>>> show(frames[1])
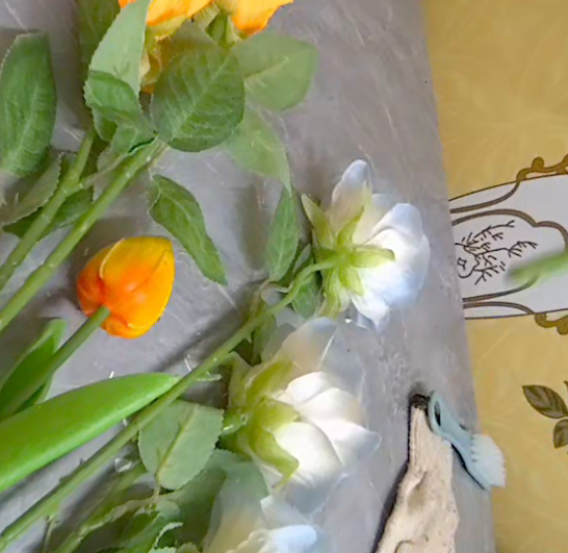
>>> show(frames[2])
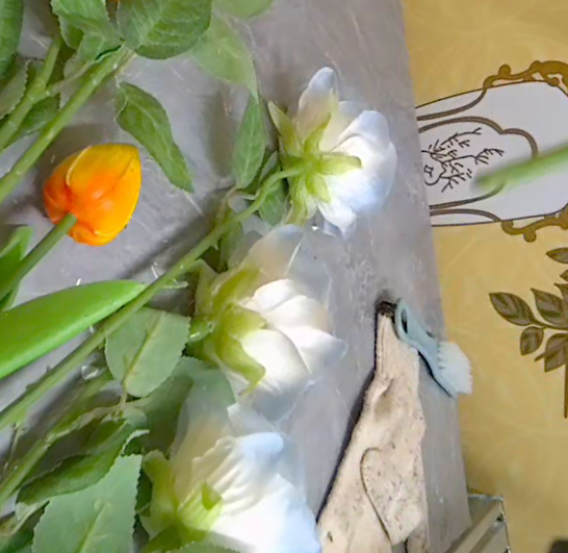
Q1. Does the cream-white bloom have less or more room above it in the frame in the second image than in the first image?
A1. less

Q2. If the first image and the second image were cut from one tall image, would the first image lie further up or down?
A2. up

